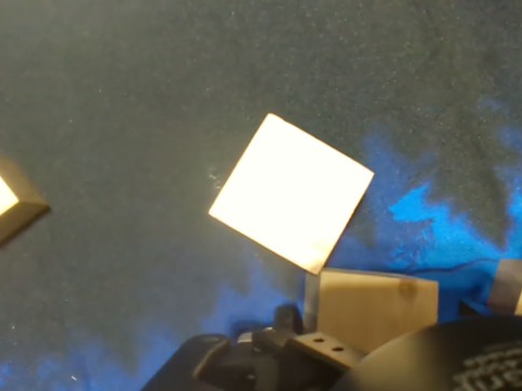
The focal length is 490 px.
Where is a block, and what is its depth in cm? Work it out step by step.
Location: (293, 190)
Edge pixels: (238, 162), (346, 225)
Size in the image = √((346 - 238)² + (225 - 162)²) = 125 px
Physical size ≈ 5.0 cm
Distance from the camera = focal length · physical size / size in the image = 490 · 5.0 / 125 = 19.6 cm
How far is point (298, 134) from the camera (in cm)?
20.0
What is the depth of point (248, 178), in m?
0.197
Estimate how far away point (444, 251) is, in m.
0.249
